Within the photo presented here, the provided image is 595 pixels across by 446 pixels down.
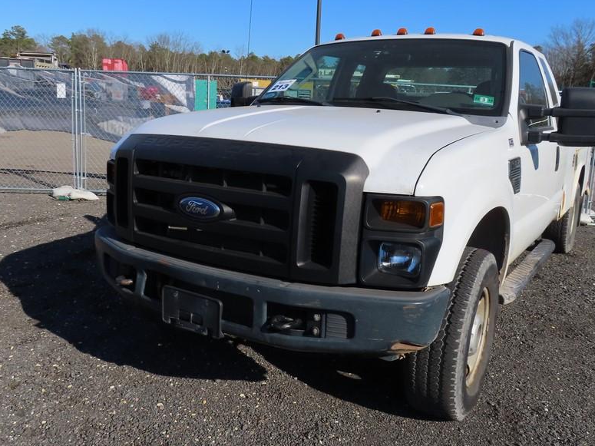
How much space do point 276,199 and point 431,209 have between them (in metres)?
0.67

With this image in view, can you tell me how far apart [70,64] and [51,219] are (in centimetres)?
6382

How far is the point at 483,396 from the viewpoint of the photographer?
3.46 metres

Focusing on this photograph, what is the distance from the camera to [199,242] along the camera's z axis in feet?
9.69

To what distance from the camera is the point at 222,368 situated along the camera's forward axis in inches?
145

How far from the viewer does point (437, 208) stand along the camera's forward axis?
255cm

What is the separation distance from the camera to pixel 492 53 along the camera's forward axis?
3991 mm

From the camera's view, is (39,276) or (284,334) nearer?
(284,334)

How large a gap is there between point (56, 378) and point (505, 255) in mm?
2675

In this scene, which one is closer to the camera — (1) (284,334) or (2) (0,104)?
(1) (284,334)

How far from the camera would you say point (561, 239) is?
636 cm

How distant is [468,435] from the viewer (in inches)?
120

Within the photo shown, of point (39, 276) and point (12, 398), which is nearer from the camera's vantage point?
point (12, 398)

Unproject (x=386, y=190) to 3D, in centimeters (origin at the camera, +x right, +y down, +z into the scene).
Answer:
(37, -14, 255)

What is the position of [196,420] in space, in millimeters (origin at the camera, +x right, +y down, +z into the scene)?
(-510, 994, 3087)

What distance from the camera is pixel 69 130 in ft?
31.3

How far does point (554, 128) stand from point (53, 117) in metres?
7.67

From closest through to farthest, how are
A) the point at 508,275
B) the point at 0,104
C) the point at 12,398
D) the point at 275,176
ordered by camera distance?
the point at 275,176
the point at 12,398
the point at 508,275
the point at 0,104

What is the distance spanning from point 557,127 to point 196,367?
2551mm

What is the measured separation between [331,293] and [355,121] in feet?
3.40

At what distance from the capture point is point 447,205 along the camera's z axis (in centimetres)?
262

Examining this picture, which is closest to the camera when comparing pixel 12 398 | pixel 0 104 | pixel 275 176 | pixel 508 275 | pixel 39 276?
pixel 275 176

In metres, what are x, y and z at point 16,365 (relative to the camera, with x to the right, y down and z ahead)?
(-1.64, 0.83, 3.58)
